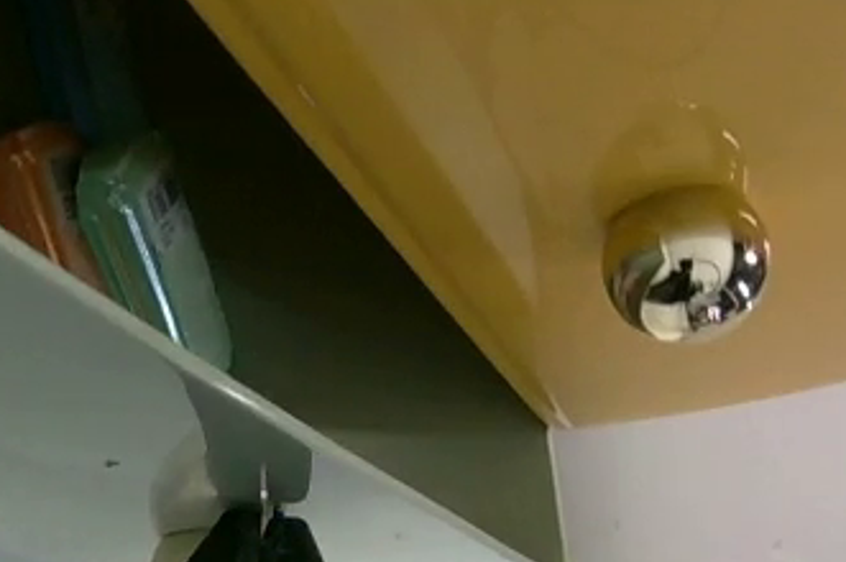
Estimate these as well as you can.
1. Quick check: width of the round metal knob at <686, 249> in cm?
2.1 centimetres
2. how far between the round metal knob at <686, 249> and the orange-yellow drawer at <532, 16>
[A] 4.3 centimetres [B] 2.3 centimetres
[A] 4.3 centimetres
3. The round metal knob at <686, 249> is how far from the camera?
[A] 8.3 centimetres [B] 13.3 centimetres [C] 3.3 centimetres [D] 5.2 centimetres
[B] 13.3 centimetres
